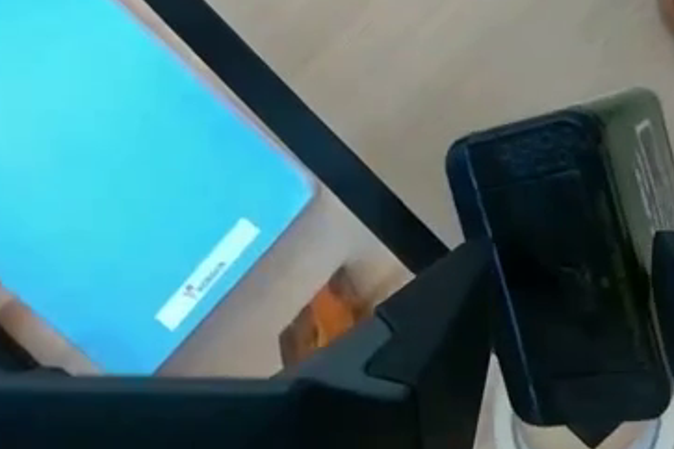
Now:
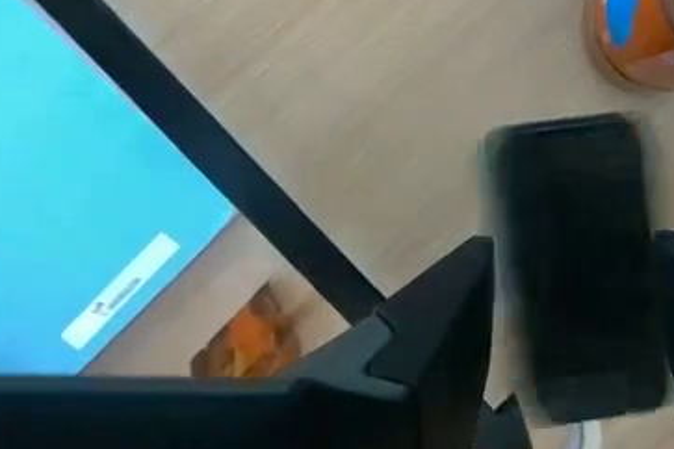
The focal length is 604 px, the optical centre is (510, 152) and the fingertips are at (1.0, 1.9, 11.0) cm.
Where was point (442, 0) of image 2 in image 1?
out of view
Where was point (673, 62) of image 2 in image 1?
out of view
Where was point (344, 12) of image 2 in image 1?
out of view
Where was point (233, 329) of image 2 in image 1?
[314, 308]
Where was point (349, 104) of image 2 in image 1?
[424, 80]
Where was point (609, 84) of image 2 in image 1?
out of view
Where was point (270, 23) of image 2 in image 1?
[344, 2]
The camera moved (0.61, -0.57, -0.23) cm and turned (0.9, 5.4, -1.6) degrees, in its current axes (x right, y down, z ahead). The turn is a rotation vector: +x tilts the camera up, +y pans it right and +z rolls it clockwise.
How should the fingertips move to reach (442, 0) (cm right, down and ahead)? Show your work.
Match in image 1: out of view, so can't triangulate
Depth by eye ≈ 18.6 cm
Right of the camera = (x - centre x) × depth / focal length = (442 - 510) × 18.6 / 604 = -2.1 cm
Down from the camera = (y - centre y) × depth / focal length = (0 - 152) × 18.6 / 604 = -4.7 cm
Offset = (right, down, depth) - fingertips = (-2.1, -4.7, 18.6) - (1.0, 1.9, 11.0) = (-3.1, -6.6, 7.6) cm
If I closed now, would that point be between the fingertips? no
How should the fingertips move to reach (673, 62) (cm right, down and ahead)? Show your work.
Match in image 1: out of view, so can't triangulate
Depth by eye ≈ 14.8 cm
Right of the camera = (x - centre x) × depth / focal length = (673 - 510) × 14.8 / 604 = 4.0 cm
Down from the camera = (y - centre y) × depth / focal length = (62 - 152) × 14.8 / 604 = -2.2 cm
Offset = (right, down, depth) - fingertips = (4.0, -2.2, 14.8) - (1.0, 1.9, 11.0) = (3.0, -4.1, 3.8) cm
If I closed now, would that point be between the fingertips? no
